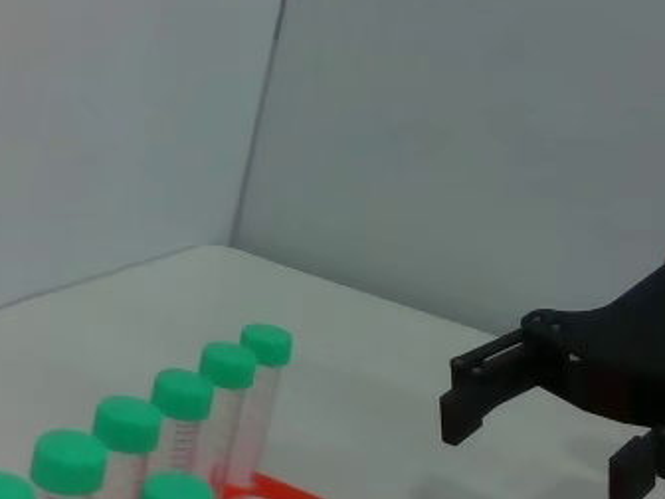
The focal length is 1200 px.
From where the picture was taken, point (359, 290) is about 101.7 centimeters away.
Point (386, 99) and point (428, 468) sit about 38.1 centimeters from each other.
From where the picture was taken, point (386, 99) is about 97.7 centimeters away.
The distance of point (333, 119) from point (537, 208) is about 18.1 centimeters.
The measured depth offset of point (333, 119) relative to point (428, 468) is 30.9 centimeters.
